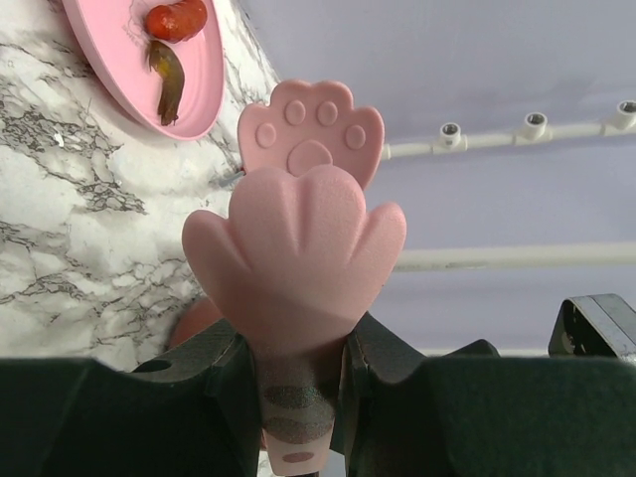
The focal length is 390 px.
1. If I poke the red sausage @ (x=173, y=24) on its right side, will it slide toward the centre of the photo?
(A) no
(B) yes
A
2. To centre the pink plate @ (x=111, y=35) by trimming the frame, which side should I trim, right or left?
(A) right
(B) left
A
3. Bucketing x into two bins where bin 0 is the left half, which does the part of the pink plate @ (x=111, y=35) fall in, column 1 or column 0?
(A) column 0
(B) column 1
A
